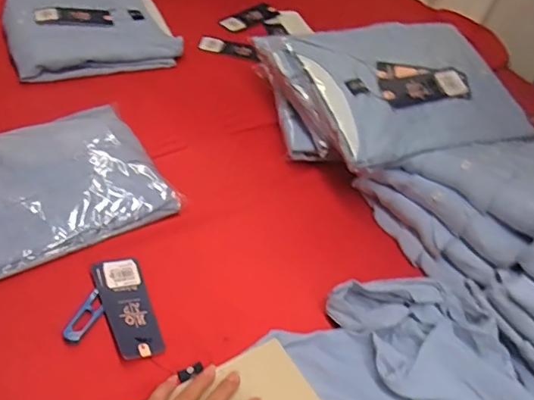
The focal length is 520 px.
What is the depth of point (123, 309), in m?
0.530
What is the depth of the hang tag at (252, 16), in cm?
93.8
